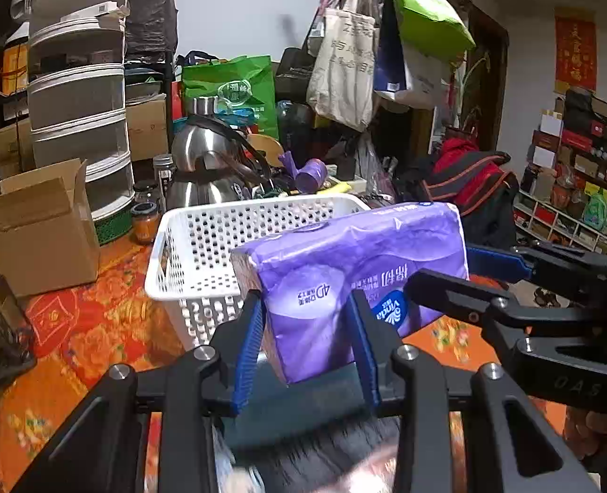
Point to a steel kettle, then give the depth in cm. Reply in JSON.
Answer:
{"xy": [209, 164], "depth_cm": 44.4}

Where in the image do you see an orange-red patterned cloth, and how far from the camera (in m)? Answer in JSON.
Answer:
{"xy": [91, 330], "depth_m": 0.330}

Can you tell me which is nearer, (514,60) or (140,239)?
(140,239)

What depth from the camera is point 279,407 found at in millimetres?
227

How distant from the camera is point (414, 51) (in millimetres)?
680

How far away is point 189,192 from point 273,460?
0.41 meters

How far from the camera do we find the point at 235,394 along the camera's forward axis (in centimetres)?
6.8

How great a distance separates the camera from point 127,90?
2.277 feet

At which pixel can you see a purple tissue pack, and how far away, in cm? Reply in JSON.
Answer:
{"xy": [351, 263], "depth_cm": 12.4}

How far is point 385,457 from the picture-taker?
0.22m

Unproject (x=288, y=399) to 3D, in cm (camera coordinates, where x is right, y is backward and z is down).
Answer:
(-1.4, -23.4, 13.6)

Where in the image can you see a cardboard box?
(39, 226)

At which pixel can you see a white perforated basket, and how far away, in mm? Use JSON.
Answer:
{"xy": [200, 249], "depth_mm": 439}

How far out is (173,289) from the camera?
351 millimetres

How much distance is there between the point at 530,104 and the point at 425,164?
7.954ft

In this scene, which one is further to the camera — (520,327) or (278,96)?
(278,96)

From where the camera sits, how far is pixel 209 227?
0.43 meters

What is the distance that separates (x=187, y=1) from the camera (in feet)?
2.96

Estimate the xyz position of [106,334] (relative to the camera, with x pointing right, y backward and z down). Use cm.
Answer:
(-27.5, -33.0, 13.0)

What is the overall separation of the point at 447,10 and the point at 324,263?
88.3 centimetres

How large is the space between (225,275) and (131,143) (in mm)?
690

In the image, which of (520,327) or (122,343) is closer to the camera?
(520,327)
